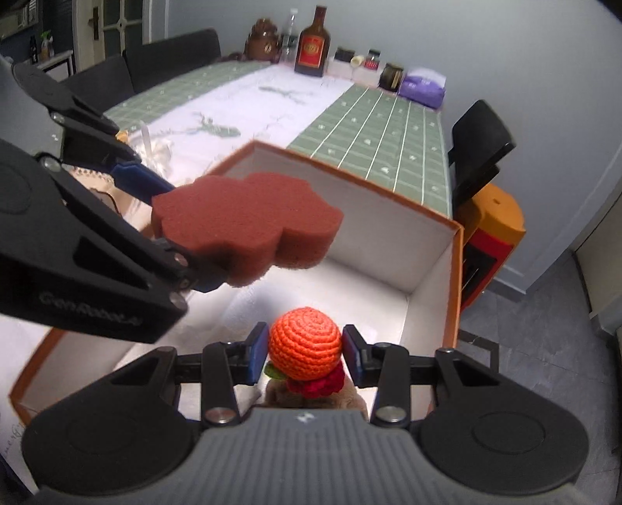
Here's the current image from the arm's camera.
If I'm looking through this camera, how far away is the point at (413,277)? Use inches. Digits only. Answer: 11.7
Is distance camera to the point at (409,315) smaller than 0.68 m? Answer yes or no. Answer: yes
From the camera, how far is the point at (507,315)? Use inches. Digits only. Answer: 49.3
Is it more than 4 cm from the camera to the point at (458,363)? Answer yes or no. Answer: yes
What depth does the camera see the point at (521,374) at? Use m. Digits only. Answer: 1.048
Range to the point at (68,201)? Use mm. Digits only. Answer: 65
